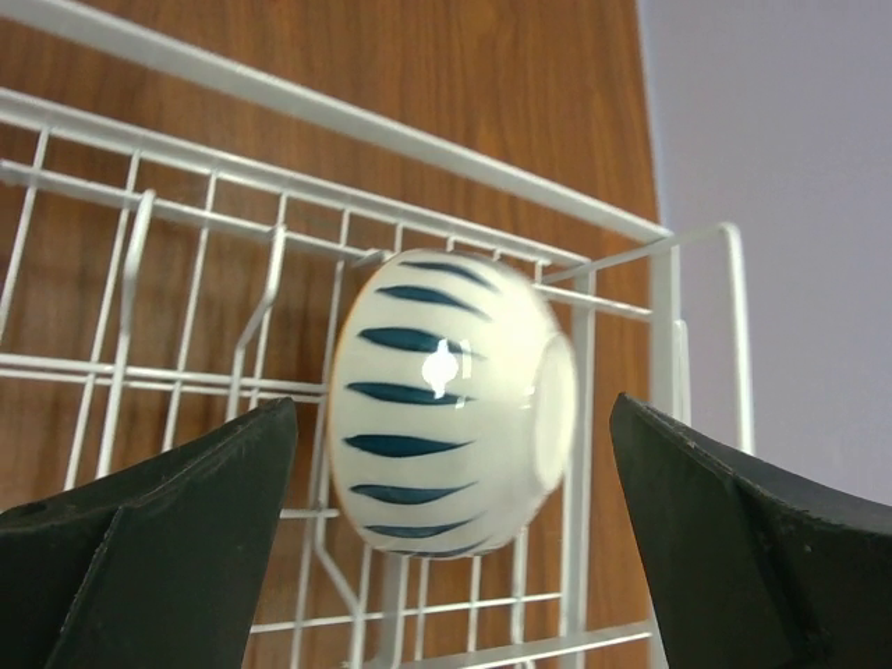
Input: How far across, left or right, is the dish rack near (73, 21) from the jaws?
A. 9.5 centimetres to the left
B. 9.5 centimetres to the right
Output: A
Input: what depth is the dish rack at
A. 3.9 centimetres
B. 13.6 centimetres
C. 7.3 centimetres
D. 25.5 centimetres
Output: B
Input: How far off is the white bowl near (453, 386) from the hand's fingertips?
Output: 0.6 centimetres
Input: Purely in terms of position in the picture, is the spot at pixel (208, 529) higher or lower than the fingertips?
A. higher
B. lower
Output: B
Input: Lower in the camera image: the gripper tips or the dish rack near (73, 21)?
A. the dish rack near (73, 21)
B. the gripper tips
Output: B
